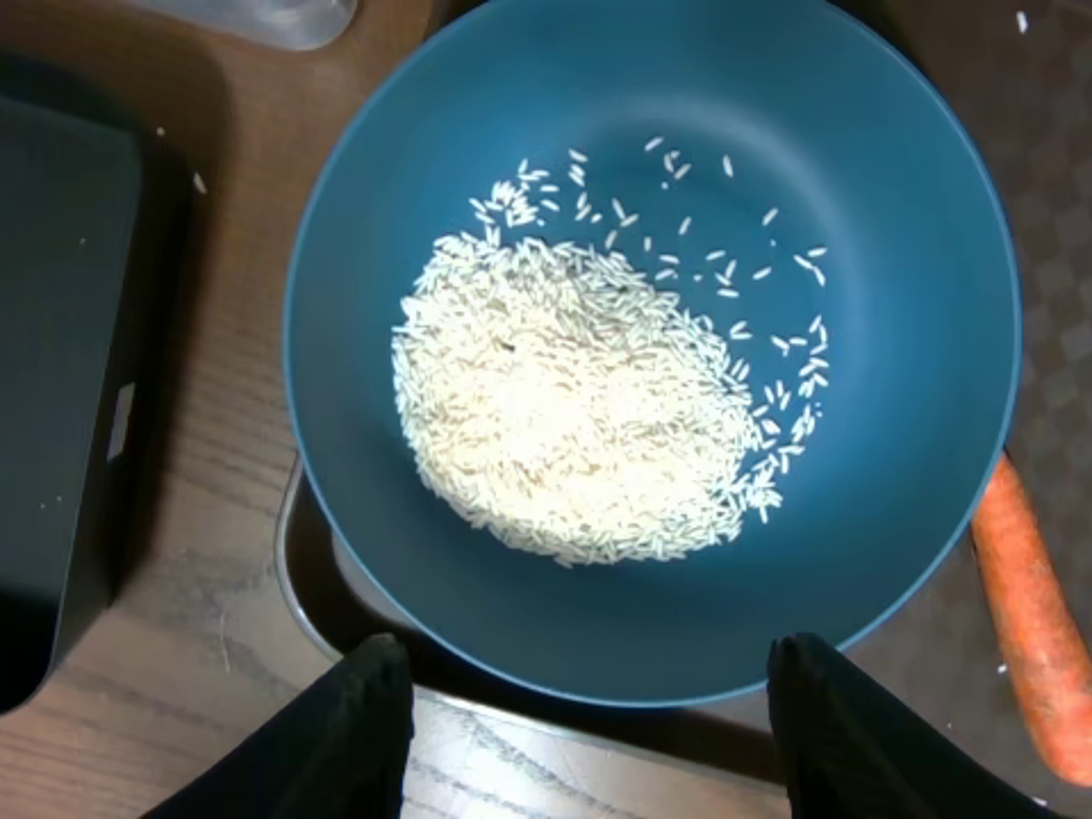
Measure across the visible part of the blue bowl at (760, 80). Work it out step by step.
Real span: about 19.9 cm
Opposite edges: (285, 353), (1020, 353)
Span in pixels = 1020 - 285 = 735 px
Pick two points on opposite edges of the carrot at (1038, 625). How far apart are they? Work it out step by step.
Real span: about 2.3 cm
Opposite edges: (1000, 641), (1068, 614)
Span in pixels = sqrt((1068 - 1000)^2 + (641 - 614)^2) = 73 px
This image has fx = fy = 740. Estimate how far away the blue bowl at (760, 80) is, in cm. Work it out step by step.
Depth = focal length * real span / span in pixels = 740 * 19.9 / 735 = 20.0 cm
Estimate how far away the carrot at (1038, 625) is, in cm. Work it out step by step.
Depth = focal length * real span / span in pixels = 740 * 2.3 / 73 = 23.3 cm
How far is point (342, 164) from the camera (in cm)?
18.6
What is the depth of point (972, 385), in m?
0.21
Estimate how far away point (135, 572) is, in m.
0.25
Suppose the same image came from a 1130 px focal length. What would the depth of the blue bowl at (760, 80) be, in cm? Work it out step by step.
Depth = focal length * real span / span in pixels = 1130 * 19.9 / 735 = 30.6 cm
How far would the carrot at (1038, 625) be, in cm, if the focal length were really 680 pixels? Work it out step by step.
Depth = focal length * real span / span in pixels = 680 * 2.3 / 73 = 21.4 cm
